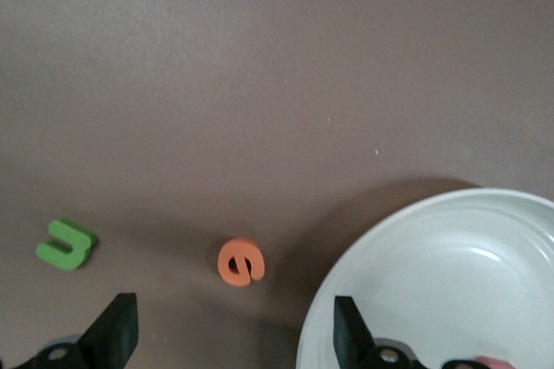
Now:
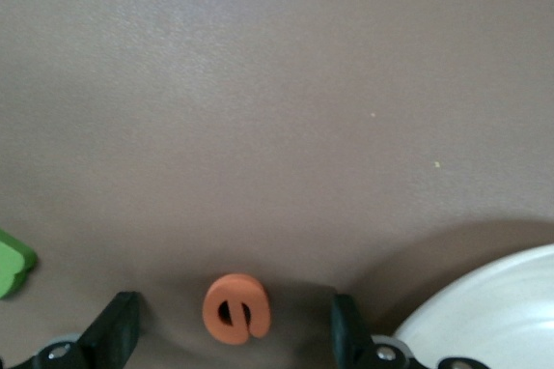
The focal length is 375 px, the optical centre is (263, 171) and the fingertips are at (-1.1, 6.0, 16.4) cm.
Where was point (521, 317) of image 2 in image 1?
[425, 245]
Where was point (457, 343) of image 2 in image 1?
[381, 269]
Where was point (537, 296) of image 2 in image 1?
[435, 230]
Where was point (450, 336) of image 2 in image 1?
[375, 265]
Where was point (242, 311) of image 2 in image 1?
[245, 263]
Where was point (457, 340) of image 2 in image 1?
[381, 267]
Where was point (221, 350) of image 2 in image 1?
[231, 290]
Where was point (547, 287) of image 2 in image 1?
[442, 223]
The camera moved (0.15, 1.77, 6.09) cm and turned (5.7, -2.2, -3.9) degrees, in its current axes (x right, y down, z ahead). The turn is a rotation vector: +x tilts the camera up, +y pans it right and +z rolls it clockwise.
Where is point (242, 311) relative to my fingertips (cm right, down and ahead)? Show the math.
In image 1: (245, 263)
Lens distortion: small
Without the rotation = (245, 263) rotated by (-5.7, 2.2, 3.9) degrees = (251, 302)
Disparity in x = 251 - 242 = 9 px, too small to triangulate
Estimated depth ≈ 14.3 cm
Right of the camera = (x - centre x) * depth / focal length = (242 - 263) * 14.3 / 375 = -0.8 cm
Down from the camera = (y - centre y) * depth / focal length = (311 - 171) * 14.3 / 375 = 5.3 cm
Offset = (right, down, depth) - fingertips = (-0.8, 5.3, 14.3) - (-1.1, 6.0, 16.4) = (0.3, -0.7, -2.1) cm
Between the fingers? yes
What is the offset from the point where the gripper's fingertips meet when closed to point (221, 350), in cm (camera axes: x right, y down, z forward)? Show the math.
In image 1: (231, 290)
Lens distortion: small
Without the rotation = (231, 290) rotated by (-5.7, 2.2, 3.9) degrees = (235, 330)
Disparity in y = 330 - 350 = -20 px
Pixels from centre = 330 - 171 = 159 px
Depth = (focal length * move down - pixels from centre * move ahead) / disparity = (375 * 1.77 - 159 * 6.09) / (-20) = (663.75 - 968.31) / (-20) = -304.56 / (-20) = 15.2 cm
Right of the camera = (x - centre x) * depth / focal length = (221 - 263) * 15.2 / 375 = -1.7 cm
Down from the camera = (y - centre y) * depth / focal length = (350 - 171) * 15.2 / 375 = 7.3 cm
Offset = (right, down, depth) - fingertips = (-1.7, 7.3, 15.2) - (-1.1, 6.0, 16.4) = (-0.6, 1.3, -1.2) cm
Between the fingers? maybe
